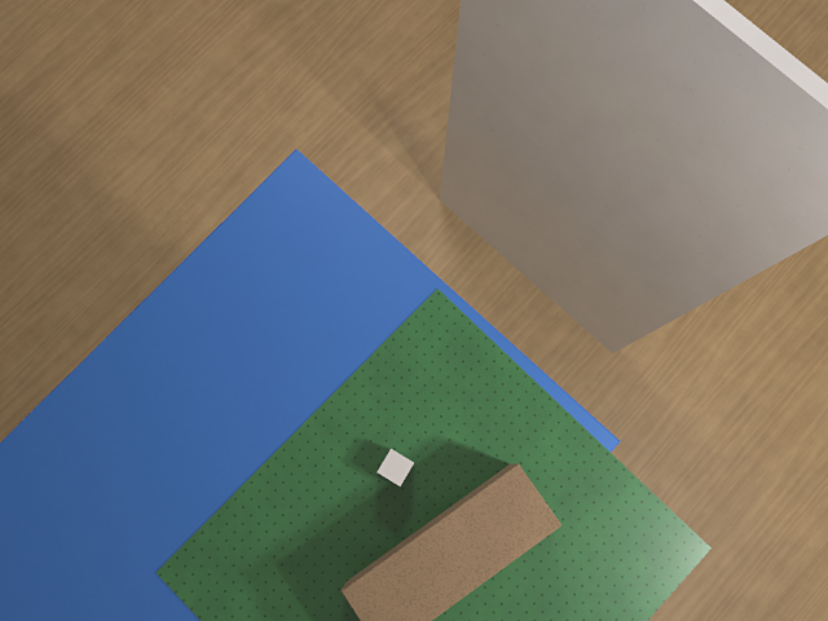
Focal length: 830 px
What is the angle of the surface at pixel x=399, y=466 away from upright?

approximately 90°

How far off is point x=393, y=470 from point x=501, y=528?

approximately 13.3 cm

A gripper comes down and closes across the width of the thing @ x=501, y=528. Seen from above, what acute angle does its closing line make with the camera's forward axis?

approximately 35°

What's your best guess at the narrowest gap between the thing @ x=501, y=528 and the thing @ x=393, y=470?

approximately 5.1 cm

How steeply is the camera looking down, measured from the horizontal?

approximately 80°

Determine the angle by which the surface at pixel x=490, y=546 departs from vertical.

approximately 90°

